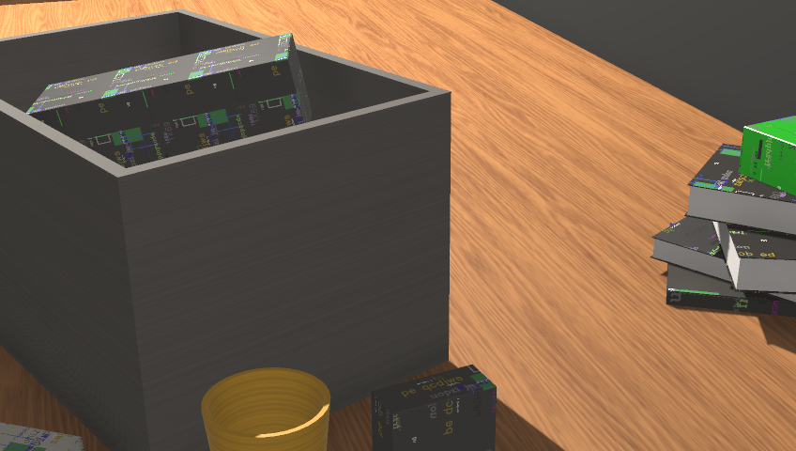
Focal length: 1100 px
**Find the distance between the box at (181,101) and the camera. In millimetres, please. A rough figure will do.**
~789 mm

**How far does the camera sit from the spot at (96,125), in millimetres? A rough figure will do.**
~794 mm

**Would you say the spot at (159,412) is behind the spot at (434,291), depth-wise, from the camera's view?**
no

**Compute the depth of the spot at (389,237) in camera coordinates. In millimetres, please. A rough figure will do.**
~785 mm

